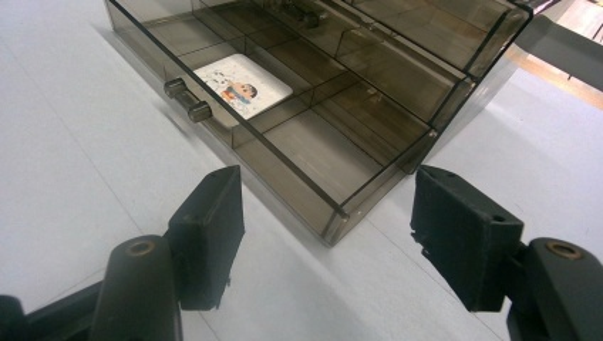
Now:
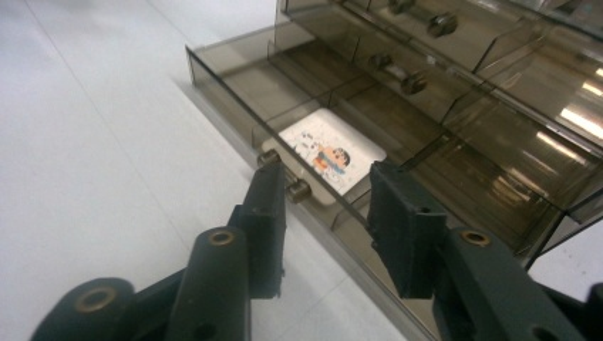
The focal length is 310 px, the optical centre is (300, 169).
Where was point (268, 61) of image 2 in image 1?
[193, 16]
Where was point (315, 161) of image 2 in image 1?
[223, 93]
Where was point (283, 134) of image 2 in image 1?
[197, 72]
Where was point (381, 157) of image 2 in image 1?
[287, 92]
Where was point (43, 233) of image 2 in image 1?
out of view
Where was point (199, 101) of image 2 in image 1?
[118, 45]
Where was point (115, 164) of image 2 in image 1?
[22, 92]
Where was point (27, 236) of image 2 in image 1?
out of view
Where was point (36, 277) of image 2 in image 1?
out of view
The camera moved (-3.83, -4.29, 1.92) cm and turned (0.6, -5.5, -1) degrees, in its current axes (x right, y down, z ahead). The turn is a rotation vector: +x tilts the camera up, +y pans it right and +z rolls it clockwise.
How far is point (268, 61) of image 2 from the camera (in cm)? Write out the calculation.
Same point in image 1: (193, 16)
Lens distortion: small
Without the rotation = (193, 16) rotated by (-0.6, 5.5, 1) degrees = (228, 23)
Parallax in x = 228 − 268 = -40 px
Pixels from centre = 228 − 300 = -72 px
Depth = (focal length × move right − pixels from centre × move ahead) / parallax = (310 × (-3.83) − (-72) × 1.92) / (-40) = (-1187.3 − (-138.24)) / (-40) = -1049.06 / (-40) = 26.2 cm
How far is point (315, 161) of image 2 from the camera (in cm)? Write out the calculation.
Same point in image 1: (223, 93)
Lens distortion: small
Without the rotation = (223, 93) rotated by (-0.6, 5.5, 1) degrees = (255, 97)
Parallax in y = 97 − 161 = -64 px
Pixels from centre = 97 − 169 = -72 px
Depth = (focal length × move down − pixels from centre × move ahead) / parallax = (310 × (-4.29) − (-72) × 1.92) / (-64) = (-1329.9 − (-138.24)) / (-64) = -1191.66 / (-64) = 18.6 cm
